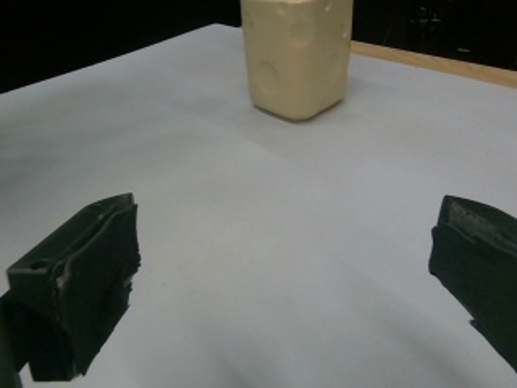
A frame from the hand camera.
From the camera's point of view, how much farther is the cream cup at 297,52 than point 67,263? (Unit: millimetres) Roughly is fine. 233 mm
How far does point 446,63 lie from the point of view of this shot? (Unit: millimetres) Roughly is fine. 472 mm
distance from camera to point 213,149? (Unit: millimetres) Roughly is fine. 320 mm
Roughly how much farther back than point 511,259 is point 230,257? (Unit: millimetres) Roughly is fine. 154 mm
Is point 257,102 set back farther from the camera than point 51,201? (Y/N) Y
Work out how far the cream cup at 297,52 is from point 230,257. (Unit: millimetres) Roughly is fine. 182 mm
